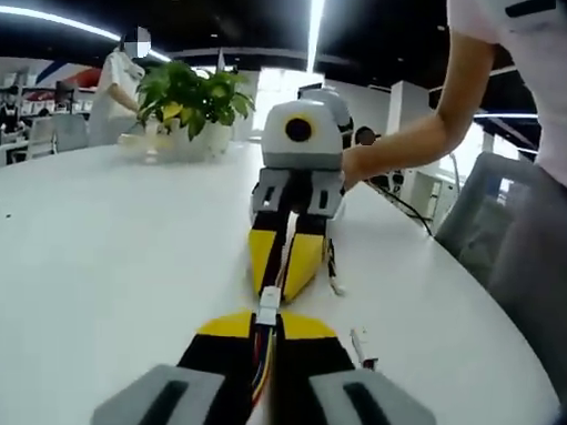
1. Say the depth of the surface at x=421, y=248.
27.9 cm.
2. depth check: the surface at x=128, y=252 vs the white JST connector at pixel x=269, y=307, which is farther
The surface at x=128, y=252.
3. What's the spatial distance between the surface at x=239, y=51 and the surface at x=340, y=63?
224.7 cm.
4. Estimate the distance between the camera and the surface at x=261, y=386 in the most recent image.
8.4 cm.
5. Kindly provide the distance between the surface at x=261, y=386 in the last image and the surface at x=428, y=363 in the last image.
10.4 cm.
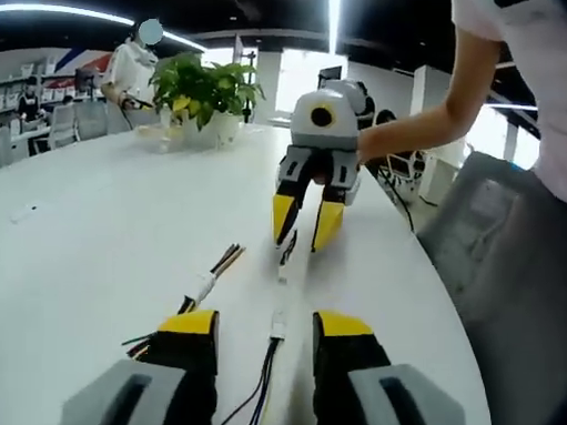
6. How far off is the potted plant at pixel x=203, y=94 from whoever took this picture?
59.2 cm.
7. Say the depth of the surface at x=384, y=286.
21.6 cm.
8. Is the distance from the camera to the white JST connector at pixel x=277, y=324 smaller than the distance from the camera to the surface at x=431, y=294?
Yes.
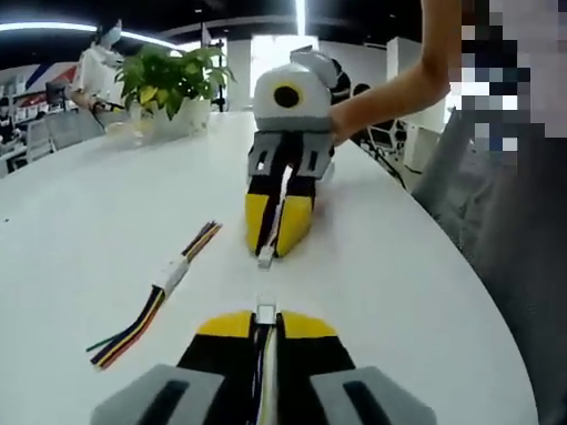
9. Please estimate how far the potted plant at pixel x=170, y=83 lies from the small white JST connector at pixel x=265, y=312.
64.8 cm.
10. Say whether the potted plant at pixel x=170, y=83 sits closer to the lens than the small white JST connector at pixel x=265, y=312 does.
No.
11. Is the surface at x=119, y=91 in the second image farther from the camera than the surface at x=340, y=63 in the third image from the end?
No.
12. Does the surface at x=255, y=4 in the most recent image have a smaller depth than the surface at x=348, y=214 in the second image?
No.
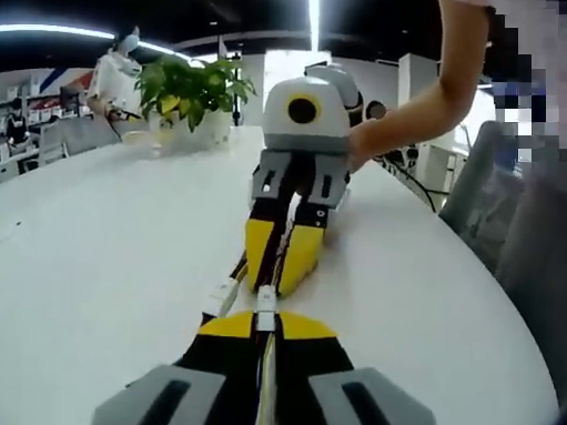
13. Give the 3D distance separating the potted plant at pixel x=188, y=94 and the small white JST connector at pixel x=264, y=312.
61.6 cm.
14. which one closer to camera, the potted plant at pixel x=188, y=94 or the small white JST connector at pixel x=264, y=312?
The small white JST connector.
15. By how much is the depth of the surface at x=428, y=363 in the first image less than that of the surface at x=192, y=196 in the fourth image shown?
21.0 cm.
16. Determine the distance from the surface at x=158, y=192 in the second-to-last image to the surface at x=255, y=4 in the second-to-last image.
473.5 cm.
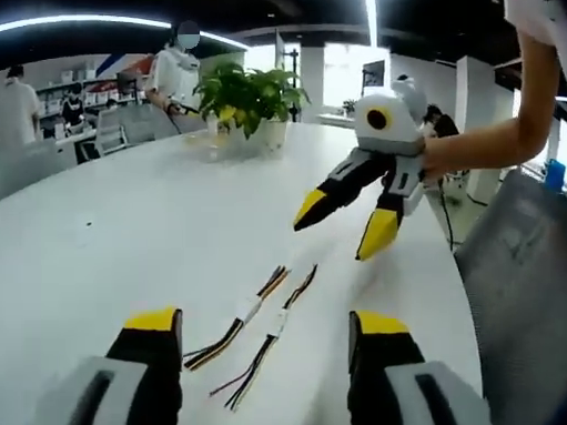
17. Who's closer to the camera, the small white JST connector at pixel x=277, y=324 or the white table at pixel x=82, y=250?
The small white JST connector.
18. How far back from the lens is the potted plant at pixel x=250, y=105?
64.4 cm.
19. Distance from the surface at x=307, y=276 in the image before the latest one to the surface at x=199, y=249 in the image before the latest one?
9.8 cm.
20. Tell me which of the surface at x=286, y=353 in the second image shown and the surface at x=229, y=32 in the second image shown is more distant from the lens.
The surface at x=229, y=32 in the second image shown.
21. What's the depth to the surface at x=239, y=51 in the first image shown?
425.7 cm.
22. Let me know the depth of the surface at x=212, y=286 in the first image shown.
16.0 cm.
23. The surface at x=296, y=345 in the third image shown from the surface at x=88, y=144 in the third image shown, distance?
109.6 cm.
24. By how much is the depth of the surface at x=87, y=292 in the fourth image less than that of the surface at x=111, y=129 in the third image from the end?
42.4 cm.
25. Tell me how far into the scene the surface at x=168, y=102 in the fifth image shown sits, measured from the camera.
111.9 cm.
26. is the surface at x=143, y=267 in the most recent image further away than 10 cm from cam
Yes.
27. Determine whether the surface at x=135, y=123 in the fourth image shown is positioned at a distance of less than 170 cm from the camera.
Yes.
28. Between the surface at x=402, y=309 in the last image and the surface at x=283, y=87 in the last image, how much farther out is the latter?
43.3 cm.
